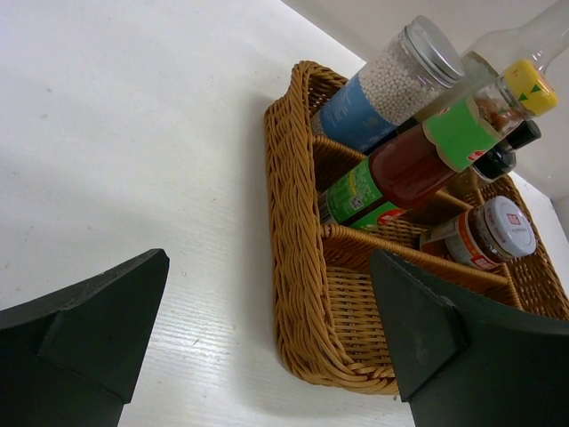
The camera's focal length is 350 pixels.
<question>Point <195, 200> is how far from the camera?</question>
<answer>about 271 mm</answer>
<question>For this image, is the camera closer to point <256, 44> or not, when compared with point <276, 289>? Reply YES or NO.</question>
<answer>NO</answer>
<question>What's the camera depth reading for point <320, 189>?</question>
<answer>about 343 mm</answer>
